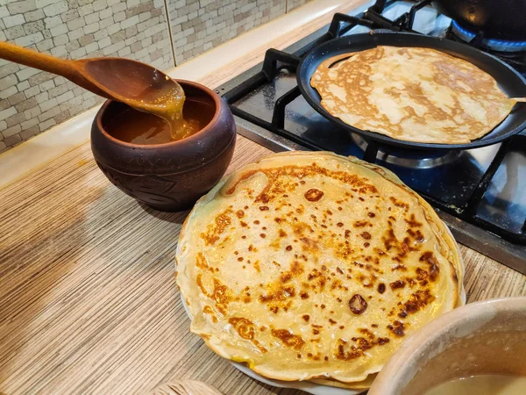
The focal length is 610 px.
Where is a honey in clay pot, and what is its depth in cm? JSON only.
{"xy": [158, 125], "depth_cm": 53.2}
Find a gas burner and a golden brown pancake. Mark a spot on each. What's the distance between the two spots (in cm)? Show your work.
Gas burner: pixel (409, 155), depth ≈ 59.9 cm
Golden brown pancake: pixel (313, 268), depth ≈ 46.9 cm
Difference in the image plane ≈ 14.3 cm
Depth difference = 59.9 - 46.9 = 13.0 cm
Straight-line distance = √(difference in the image plane² + depth difference²) = √(14.3² + 13.0²) = 19.3 cm
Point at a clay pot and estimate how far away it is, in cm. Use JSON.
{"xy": [170, 159], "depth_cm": 46.7}
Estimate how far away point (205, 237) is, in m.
0.484
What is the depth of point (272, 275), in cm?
46.5
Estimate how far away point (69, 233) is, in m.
0.529
